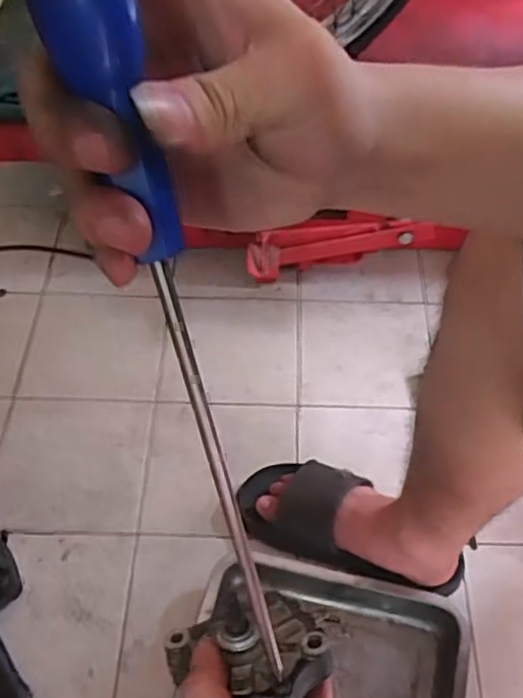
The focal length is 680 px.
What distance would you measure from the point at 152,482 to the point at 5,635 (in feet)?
0.816

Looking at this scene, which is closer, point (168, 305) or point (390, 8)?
point (168, 305)

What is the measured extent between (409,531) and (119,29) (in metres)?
0.604

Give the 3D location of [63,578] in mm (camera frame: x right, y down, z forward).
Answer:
(-240, 280, 811)

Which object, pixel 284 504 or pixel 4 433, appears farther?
pixel 4 433

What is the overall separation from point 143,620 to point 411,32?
1.081 metres

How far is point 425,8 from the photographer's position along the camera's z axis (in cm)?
128.3

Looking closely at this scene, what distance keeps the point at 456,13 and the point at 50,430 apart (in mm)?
1041

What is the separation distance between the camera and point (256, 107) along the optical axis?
0.209m

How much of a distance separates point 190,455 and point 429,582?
0.346 metres

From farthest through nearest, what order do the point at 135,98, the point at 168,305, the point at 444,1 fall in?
the point at 444,1 → the point at 168,305 → the point at 135,98

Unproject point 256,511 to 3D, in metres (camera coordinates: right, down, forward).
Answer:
(-0.007, 0.207, 0.843)

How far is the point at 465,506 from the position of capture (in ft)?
1.968

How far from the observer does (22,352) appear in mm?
1015

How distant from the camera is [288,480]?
84.8cm

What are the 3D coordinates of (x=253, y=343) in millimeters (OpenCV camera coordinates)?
(-13, -5, 1050)

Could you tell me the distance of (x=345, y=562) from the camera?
785mm

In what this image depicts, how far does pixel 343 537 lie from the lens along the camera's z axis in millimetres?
788

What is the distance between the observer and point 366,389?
98.7cm

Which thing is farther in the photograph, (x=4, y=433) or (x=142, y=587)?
(x=4, y=433)

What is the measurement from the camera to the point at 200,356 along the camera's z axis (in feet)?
3.368

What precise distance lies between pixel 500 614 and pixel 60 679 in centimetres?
50.4

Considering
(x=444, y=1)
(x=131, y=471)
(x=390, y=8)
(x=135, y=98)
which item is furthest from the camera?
(x=444, y=1)
